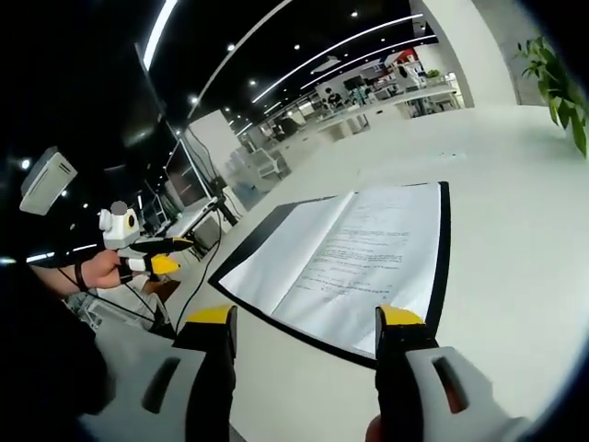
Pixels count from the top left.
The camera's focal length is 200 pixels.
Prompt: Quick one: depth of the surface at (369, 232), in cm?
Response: Roughly 28.1 cm.

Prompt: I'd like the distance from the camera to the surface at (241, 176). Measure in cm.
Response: Roughly 394.5 cm.

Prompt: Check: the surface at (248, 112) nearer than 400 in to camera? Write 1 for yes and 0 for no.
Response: 1

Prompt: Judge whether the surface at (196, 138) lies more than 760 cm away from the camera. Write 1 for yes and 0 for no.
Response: 0

